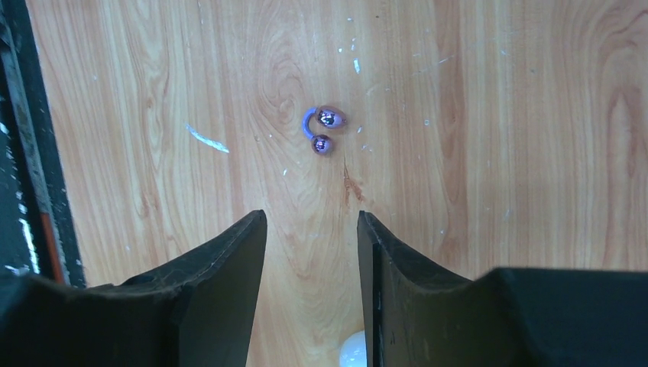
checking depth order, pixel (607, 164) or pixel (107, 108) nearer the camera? pixel (607, 164)
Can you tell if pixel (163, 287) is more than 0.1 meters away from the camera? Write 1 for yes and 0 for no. 0
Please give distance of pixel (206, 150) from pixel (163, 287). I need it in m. 0.160
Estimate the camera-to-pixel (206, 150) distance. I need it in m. 0.216
